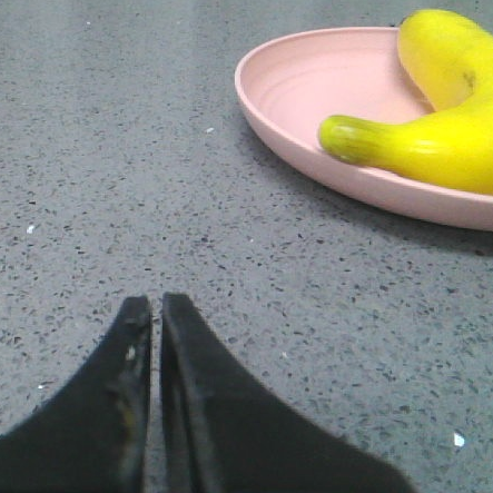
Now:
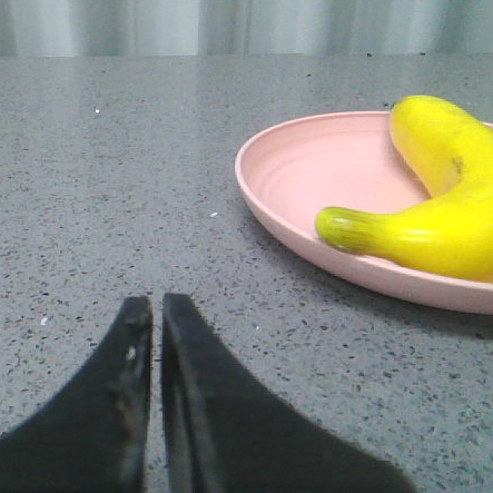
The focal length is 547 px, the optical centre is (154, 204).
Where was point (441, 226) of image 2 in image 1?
[450, 138]
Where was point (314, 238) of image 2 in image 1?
[316, 149]
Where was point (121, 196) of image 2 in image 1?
[113, 109]
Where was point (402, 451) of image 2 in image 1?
[396, 360]
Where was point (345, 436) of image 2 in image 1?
[339, 345]
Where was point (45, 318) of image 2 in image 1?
[31, 226]
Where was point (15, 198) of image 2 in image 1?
[0, 108]
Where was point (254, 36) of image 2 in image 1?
out of view
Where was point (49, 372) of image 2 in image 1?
[36, 278]
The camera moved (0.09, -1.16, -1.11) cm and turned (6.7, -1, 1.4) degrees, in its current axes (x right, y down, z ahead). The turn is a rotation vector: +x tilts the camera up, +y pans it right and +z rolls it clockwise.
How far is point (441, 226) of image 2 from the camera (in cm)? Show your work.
In image 1: (450, 138)
Lens distortion: small
Corrected for the turn = (450, 138) rotated by (-6.7, 1, -1.4) degrees = (459, 195)
Parallax in y = 195 - 226 = -31 px
Pixels from centre = 195 - 204 = -9 px
Depth = (focal length * move down - pixels from centre * move ahead) / parallax = (547 * (-1.16) - (-9) * (-1.11)) / (-31) = (-634.52 - 9.99) / (-31) = -644.51 / (-31) = 20.8 cm
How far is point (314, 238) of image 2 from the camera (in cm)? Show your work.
In image 1: (316, 149)
Lens distortion: small
Corrected for the turn = (316, 149) rotated by (-6.7, 1, -1.4) degrees = (325, 209)
Parallax in y = 209 - 238 = -29 px
Pixels from centre = 209 - 204 = 5 px
Depth = (focal length * move down - pixels from centre * move ahead) / parallax = (547 * (-1.16) - 5 * (-1.11)) / (-29) = (-634.52 - (-5.55)) / (-29) = -628.97 / (-29) = 21.7 cm
